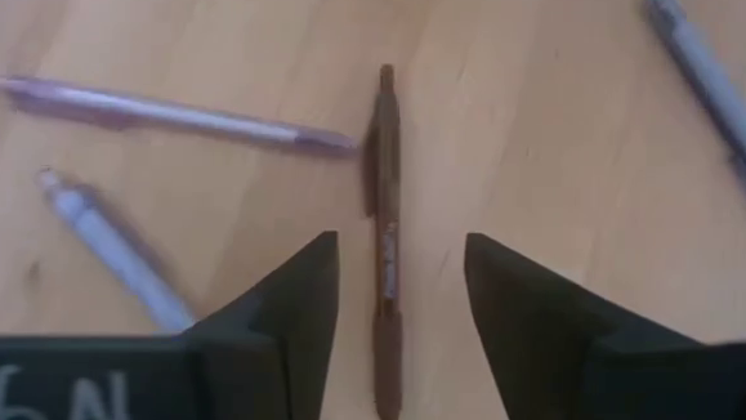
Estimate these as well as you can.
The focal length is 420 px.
Suppose a hand presses on the camera-view left side of the lavender pen @ [45, 97] and shoves it sideways; will the lavender pen @ [45, 97] go toward the gripper or away from the gripper? -> toward the gripper
Cropping steadily from the right border, which object starts losing pixels first: the lavender pen @ [45, 97] or the blue-grey pen @ [741, 132]? -> the blue-grey pen
Someone told to hand over the right one of the dark brown pen @ [384, 133] and the blue-grey pen @ [741, 132], as seen in this photo, gives the dark brown pen @ [384, 133]. Was that wrong? -> yes
